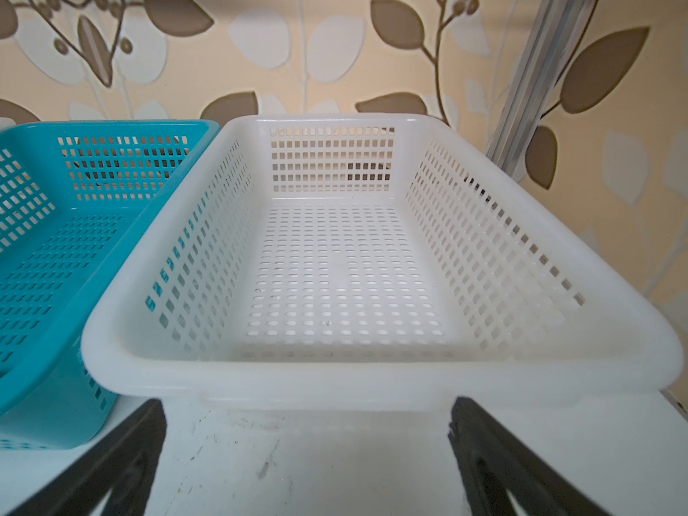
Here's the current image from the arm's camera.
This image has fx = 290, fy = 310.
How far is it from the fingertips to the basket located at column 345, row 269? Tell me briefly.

Around 22.3 cm, I'd say.

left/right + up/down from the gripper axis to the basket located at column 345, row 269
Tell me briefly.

Shift 4.2 cm to the right and 6.7 cm down.

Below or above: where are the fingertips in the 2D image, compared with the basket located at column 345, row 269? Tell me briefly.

In the 2D image, the fingertips are below the basket located at column 345, row 269.

